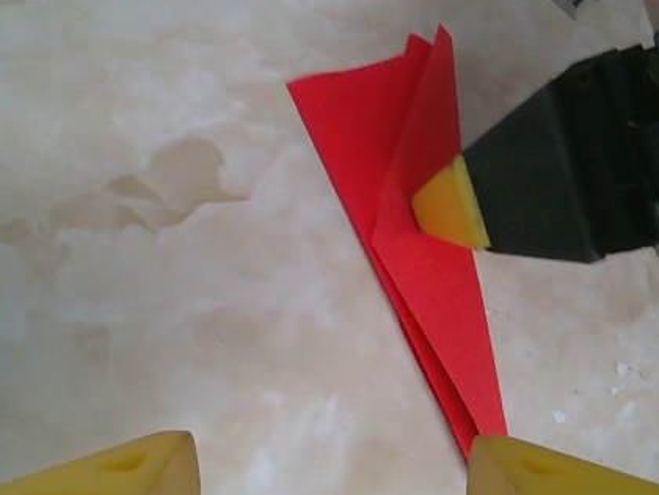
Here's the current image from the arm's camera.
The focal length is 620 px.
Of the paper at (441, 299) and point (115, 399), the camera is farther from the paper at (441, 299).
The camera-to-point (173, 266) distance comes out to 19.5 centimetres.
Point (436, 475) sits 22.0 centimetres from the camera.
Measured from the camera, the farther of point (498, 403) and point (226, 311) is point (498, 403).
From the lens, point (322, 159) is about 23.1 centimetres away.
